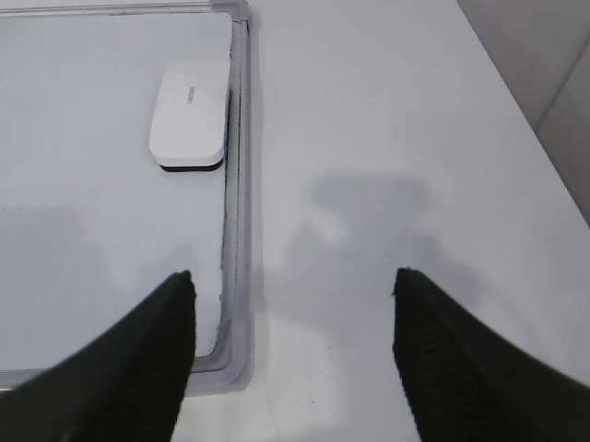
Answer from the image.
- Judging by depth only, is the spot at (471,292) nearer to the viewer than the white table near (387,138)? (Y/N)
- Y
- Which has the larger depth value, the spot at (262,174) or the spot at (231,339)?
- The spot at (262,174) sits farther back.
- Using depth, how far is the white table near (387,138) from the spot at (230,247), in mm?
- Just about 182 millimeters.
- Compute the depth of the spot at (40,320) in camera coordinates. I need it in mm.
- Looks like 303 millimeters.
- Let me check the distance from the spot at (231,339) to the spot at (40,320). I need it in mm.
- roughly 130 millimeters
